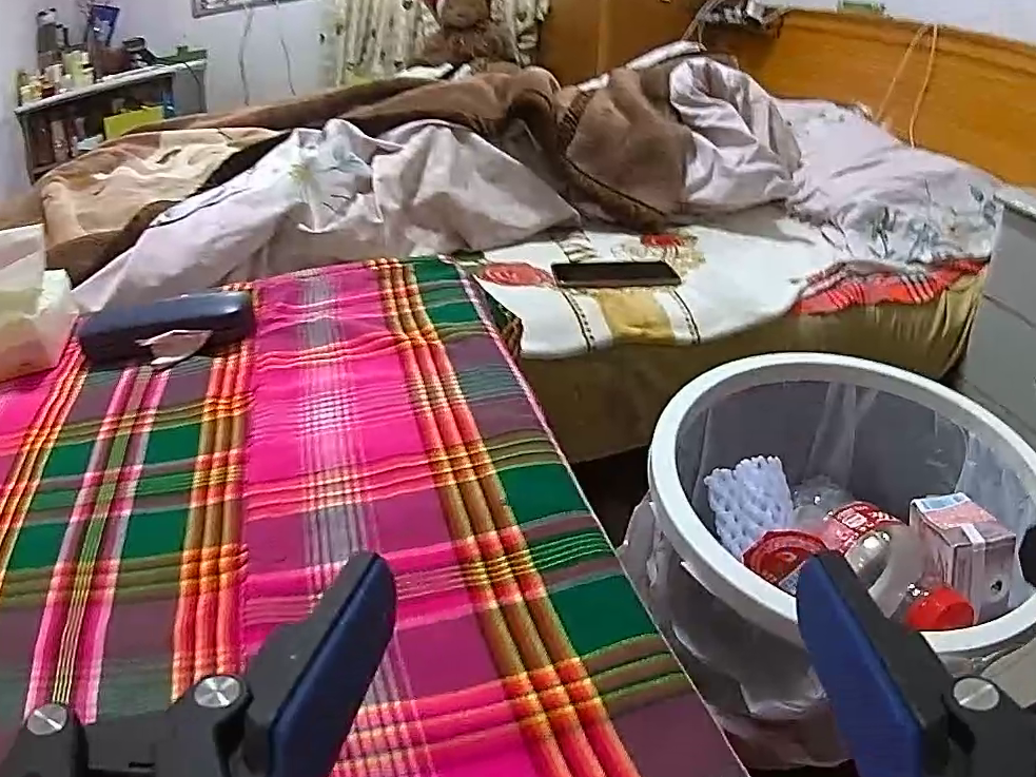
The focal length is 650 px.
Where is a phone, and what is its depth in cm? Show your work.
Pixel: (570, 274)
Edges: (555, 276), (678, 272)
Span in the image = √((678 - 555)² + (276 - 272)²) = 123 px
Actual span ≈ 16.0 cm
Distance = focal length · actual span / span in the image = 650 · 16.0 / 123 = 84.6 cm
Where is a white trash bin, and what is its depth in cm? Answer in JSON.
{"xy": [868, 426], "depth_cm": 42.0}
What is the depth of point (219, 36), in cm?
203.6
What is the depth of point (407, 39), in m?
2.29
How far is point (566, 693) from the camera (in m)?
0.21
